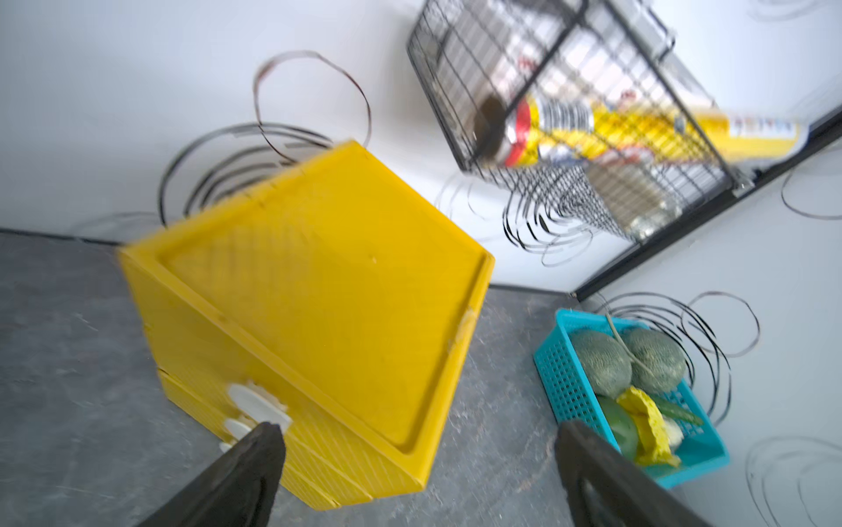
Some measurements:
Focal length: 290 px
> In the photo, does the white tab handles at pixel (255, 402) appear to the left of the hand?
yes
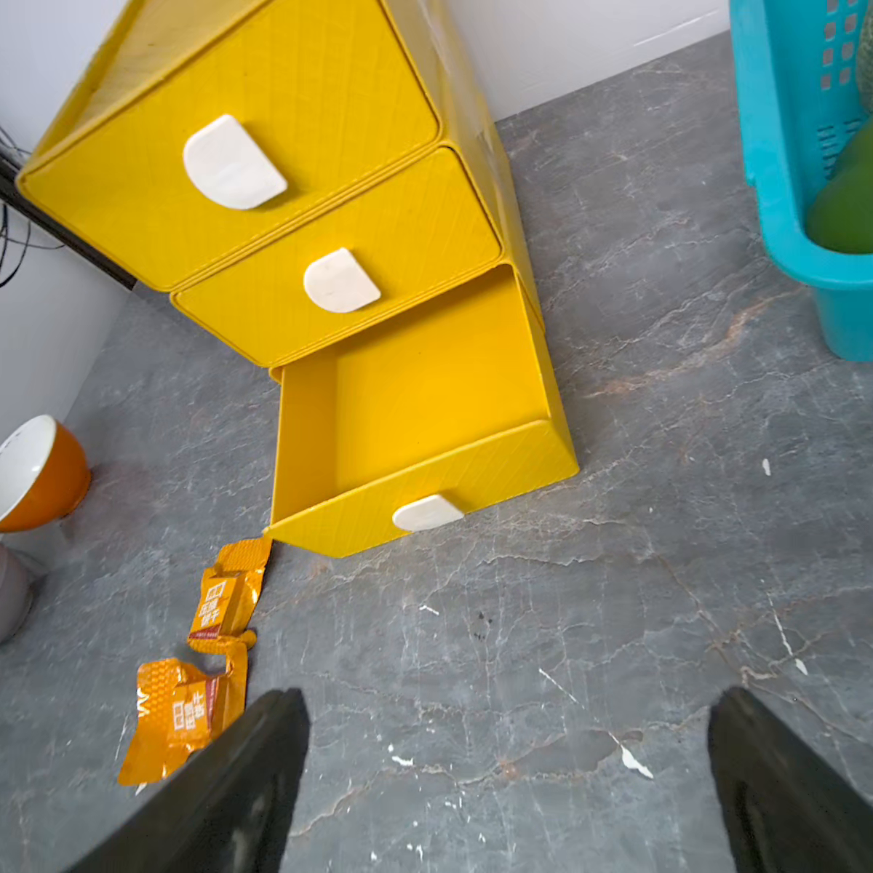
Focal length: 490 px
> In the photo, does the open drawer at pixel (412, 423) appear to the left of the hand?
yes
